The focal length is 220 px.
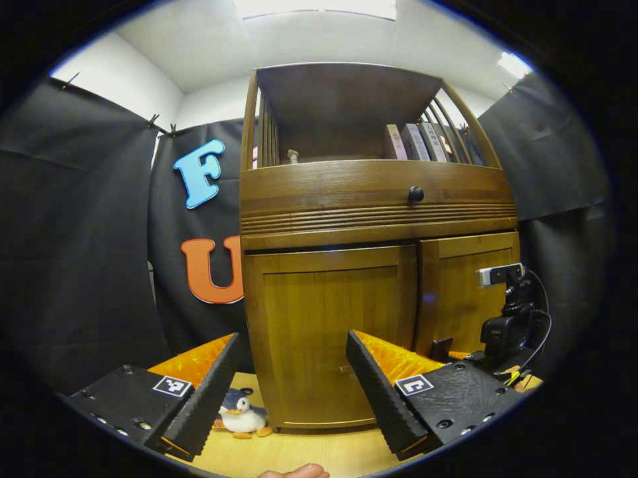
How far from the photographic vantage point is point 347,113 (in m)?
0.625

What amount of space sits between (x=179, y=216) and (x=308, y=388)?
0.828m

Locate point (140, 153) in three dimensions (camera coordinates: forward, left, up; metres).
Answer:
(0.616, 0.773, 0.444)

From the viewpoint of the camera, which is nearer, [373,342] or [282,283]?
[373,342]

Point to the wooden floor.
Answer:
(288,451)

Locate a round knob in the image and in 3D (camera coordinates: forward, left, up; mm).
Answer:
(415, 194), at (291, -146, 75)

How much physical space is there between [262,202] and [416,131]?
59.6 cm

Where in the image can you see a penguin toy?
(240, 418)

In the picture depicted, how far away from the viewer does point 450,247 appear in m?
0.299

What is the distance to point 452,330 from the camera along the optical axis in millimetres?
292

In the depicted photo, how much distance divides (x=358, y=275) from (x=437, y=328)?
0.613 feet

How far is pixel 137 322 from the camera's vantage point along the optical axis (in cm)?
51.8

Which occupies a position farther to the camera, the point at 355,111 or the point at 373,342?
the point at 355,111

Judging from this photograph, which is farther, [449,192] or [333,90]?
[333,90]

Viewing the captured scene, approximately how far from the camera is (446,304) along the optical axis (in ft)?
0.969

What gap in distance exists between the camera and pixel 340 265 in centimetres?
29.6

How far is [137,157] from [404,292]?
1.079 m

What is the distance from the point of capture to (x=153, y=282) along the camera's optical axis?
682 mm

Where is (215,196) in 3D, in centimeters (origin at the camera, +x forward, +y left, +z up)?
(77.6, 41.6, 19.8)

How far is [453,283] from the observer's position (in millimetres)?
297
